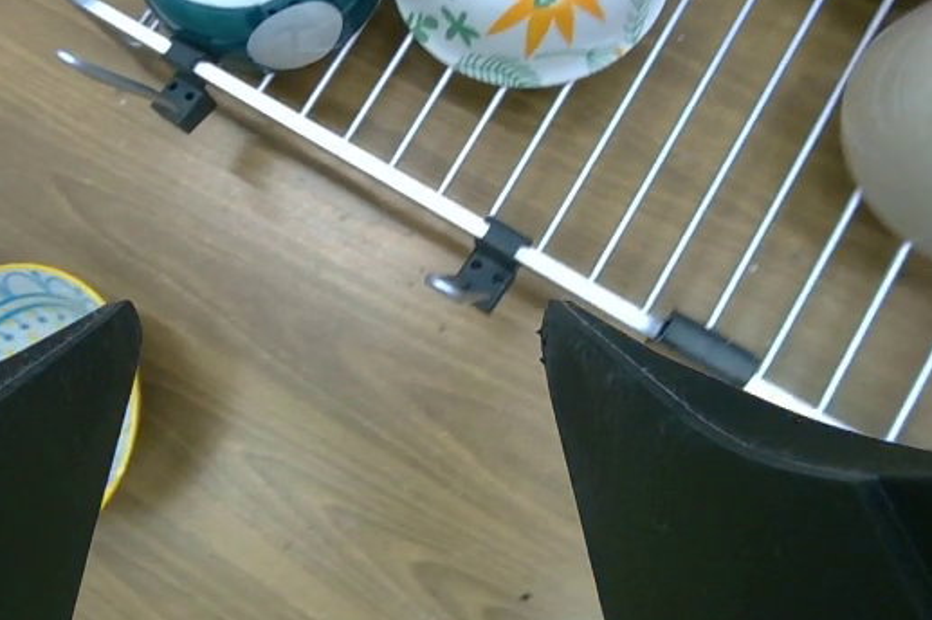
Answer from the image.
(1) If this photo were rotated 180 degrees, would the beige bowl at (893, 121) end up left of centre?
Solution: yes
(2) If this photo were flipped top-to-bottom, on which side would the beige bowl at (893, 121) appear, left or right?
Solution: right
